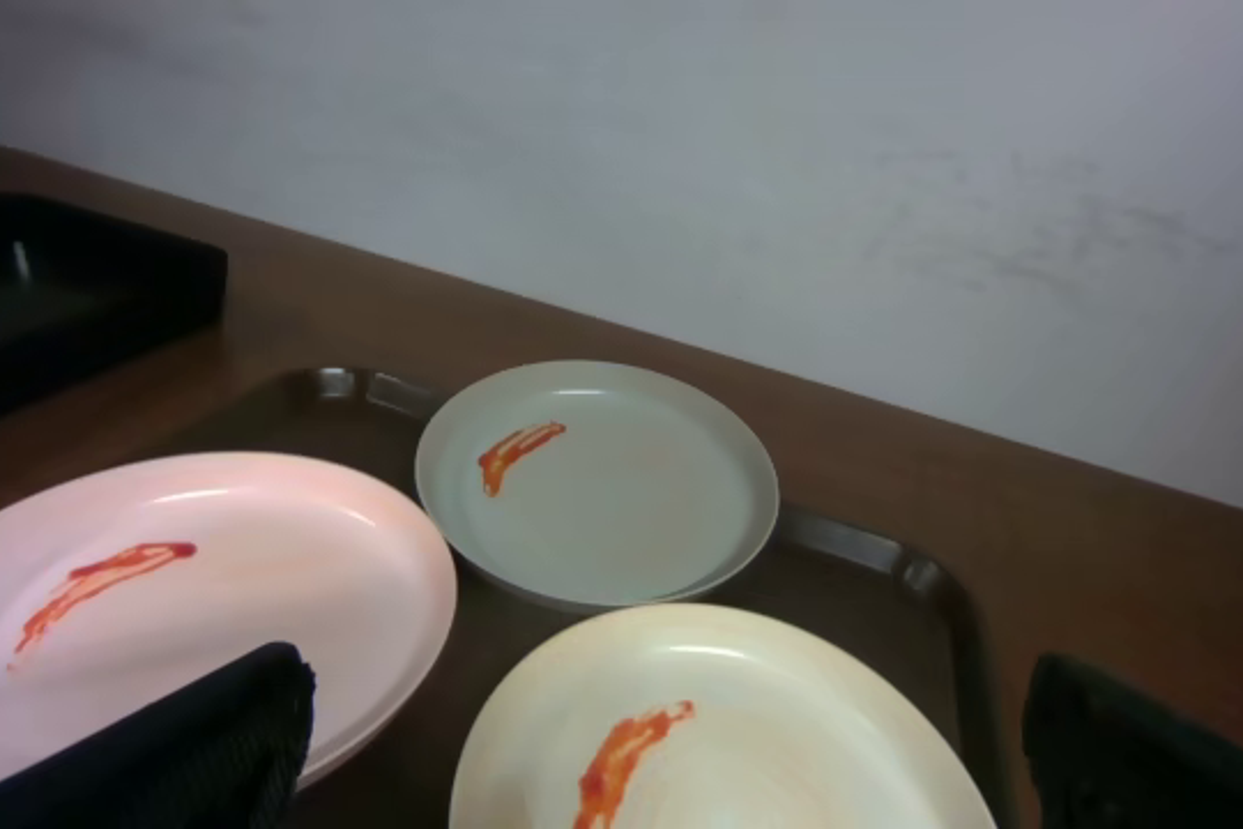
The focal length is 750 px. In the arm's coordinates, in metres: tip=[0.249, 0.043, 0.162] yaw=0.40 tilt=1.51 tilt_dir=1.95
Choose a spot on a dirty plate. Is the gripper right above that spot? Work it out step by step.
Dirty plate: at (196, 556)
Spot straight below the gripper: below the picture
Gap right in the picture ~ -0.172 m
Gap up in the picture ~ 0.184 m
Picture right, in the arm's axes = (cos(yaw), sin(yaw)) = (cos(0.40), sin(0.40)) = (0.921, 0.389)
Picture up, in the arm's axes = (-sin(yaw), cos(yaw)) = (-0.389, 0.921)
Move = gap right * picture right + gap up * picture up = -0.172 * (0.921, 0.389) + 0.184 * (-0.389, 0.921) = (-0.230, 0.103) m
New position = tip + move = (0.249, 0.043) + (-0.230, 0.103) = (0.019, 0.146) m
Distance to move = sqrt((-0.230)**2 + 0.103**2) = 0.252 m
Lined up (within 0.02 m)? 0.252 >= 0.02, so no
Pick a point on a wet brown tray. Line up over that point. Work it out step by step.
Wet brown tray: at (836, 579)
Spot straight below the gripper: below the picture
Gap right in the picture ~ 0.128 m
Gap up in the picture ~ 0.244 m
Picture right, in the arm's axes = (cos(yaw), sin(yaw)) = (cos(0.40), sin(0.40)) = (0.921, 0.389)
Picture up, in the arm's axes = (-sin(yaw), cos(yaw)) = (-0.389, 0.921)
Move = gap right * picture right + gap up * picture up = 0.128 * (0.921, 0.389) + 0.244 * (-0.389, 0.921) = (0.023, 0.275) m
New position = tip + move = (0.249, 0.043) + (0.023, 0.275) = (0.272, 0.318) m
Distance to move = sqrt(0.023**2 + 0.275**2) = 0.276 m
Lined up before moving (within 0.02 m)? 0.276 >= 0.02, so no
